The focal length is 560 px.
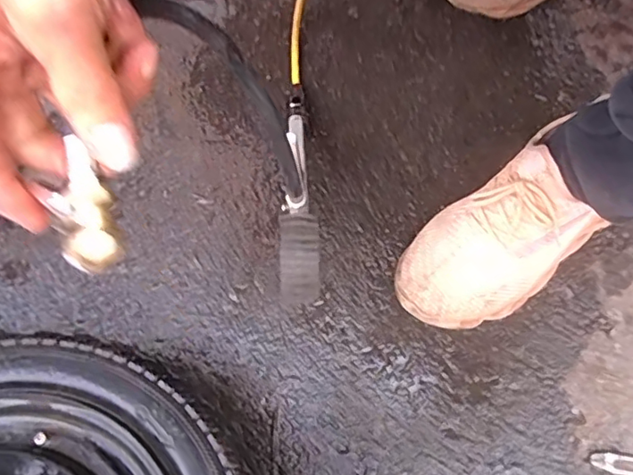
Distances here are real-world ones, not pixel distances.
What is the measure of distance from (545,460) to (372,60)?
1.504 feet

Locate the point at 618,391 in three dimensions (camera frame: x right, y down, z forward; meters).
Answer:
(0.298, 0.152, 0.539)

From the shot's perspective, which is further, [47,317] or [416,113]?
[416,113]

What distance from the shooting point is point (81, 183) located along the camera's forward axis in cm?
24.0

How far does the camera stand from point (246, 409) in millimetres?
541

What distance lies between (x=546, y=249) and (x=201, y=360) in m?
0.350

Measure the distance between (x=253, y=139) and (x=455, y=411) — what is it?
35.1 cm

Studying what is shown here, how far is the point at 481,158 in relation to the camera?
0.603m

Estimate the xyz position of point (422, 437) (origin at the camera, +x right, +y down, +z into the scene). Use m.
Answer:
(0.102, 0.192, 0.531)

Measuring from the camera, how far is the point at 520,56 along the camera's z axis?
25.11 inches

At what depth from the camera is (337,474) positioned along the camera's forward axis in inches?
20.66

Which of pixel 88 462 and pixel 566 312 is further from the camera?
pixel 566 312

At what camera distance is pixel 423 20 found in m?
0.650

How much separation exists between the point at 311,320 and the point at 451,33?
1.213 feet

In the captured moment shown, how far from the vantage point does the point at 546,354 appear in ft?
1.805

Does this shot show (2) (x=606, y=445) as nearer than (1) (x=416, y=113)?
Yes

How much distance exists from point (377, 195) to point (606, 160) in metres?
0.266

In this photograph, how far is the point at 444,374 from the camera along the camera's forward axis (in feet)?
1.786

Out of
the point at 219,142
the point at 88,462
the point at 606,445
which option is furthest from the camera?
the point at 219,142

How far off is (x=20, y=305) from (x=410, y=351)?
0.390 meters

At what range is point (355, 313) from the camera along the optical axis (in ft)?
1.845

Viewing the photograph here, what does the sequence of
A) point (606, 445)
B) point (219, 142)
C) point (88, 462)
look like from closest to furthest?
point (88, 462) → point (606, 445) → point (219, 142)

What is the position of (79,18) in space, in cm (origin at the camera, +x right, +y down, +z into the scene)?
(-8.9, -8.2, 21.3)
